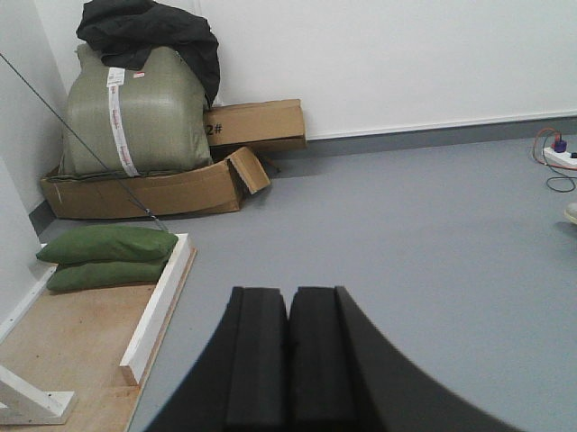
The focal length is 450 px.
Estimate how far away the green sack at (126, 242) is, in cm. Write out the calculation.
Actual size ≈ 46.2 cm
Edges: (45, 246), (177, 241)
Apparent size = √((177 - 45)² + (246 - 241)²) = 132 px
Distance = focal length × actual size / apparent size = 450 × 46.2 / 132 = 157.5 cm
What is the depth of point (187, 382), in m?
0.10
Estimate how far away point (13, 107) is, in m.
2.00
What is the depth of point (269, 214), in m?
2.01
